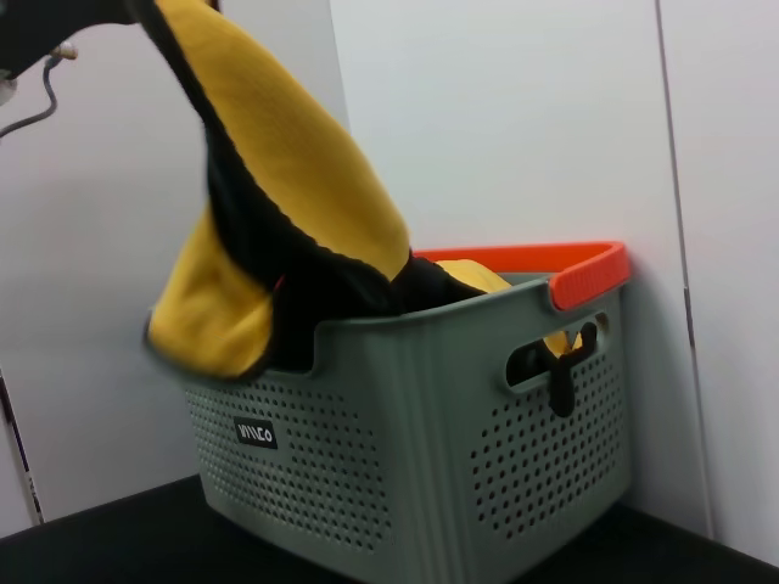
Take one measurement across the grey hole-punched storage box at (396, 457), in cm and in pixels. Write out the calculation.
True size ≈ 35.4 cm
Opposite edges: (210, 505), (624, 399)
Apparent size = √((624 − 210)² + (505 − 399)²) = 427 px
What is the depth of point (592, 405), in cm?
52.6
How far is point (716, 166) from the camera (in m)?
0.50
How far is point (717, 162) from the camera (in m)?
0.50
